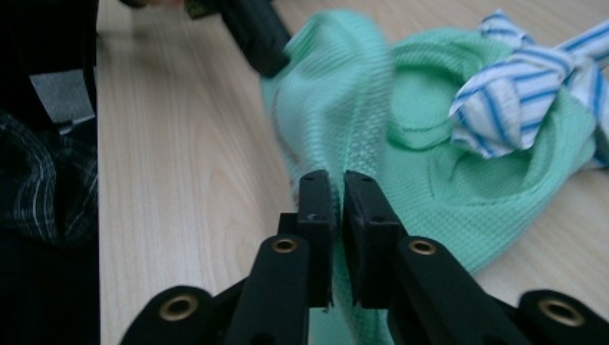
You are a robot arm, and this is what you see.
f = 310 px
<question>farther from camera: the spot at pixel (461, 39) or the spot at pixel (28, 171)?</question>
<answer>spot at pixel (28, 171)</answer>
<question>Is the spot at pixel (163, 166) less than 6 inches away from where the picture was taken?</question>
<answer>no</answer>
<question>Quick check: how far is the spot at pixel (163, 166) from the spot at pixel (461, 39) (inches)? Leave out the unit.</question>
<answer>7.9</answer>
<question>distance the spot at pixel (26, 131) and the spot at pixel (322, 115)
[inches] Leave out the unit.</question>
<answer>10.7</answer>
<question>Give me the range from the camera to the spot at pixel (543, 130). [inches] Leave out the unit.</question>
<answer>6.1</answer>
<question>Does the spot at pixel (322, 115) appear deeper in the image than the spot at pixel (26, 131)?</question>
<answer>no</answer>
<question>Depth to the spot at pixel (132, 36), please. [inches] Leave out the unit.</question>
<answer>11.2</answer>
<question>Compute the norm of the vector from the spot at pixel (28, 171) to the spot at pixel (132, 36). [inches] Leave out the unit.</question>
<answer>5.8</answer>
